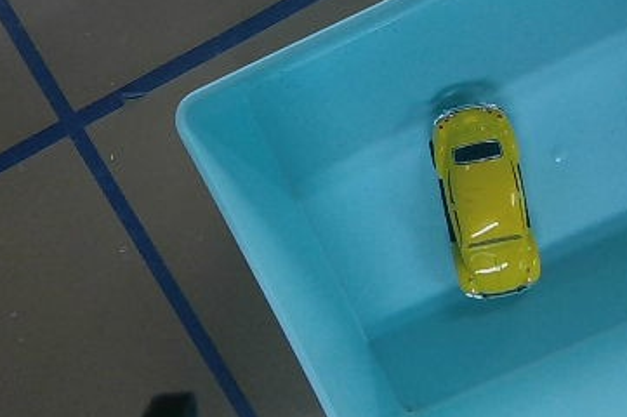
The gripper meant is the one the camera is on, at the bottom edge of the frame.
### The yellow beetle car at x=473, y=150 is on the left or the right of the end effector?
Right.

### Camera distance of the yellow beetle car at x=473, y=150? No need to be exact.
0.43 meters.

